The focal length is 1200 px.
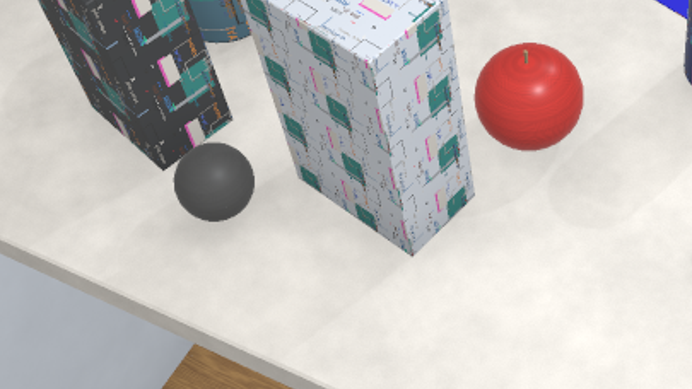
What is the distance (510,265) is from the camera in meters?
0.755

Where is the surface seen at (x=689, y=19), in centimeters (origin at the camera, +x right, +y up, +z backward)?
(22.6, 11.5, -77.4)

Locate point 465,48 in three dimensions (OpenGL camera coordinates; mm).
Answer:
(88, 107, -875)

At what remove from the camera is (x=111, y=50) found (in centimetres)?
75.8

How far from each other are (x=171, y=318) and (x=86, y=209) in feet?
0.380

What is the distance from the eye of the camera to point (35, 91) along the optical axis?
0.921 meters

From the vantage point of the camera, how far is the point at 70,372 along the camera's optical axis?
1572 mm

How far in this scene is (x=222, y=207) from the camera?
2.572 feet

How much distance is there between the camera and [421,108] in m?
0.688

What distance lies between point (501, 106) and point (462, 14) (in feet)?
0.506

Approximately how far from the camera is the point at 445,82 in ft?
2.274

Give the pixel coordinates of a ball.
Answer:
(214,181)

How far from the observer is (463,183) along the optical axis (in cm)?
77.1
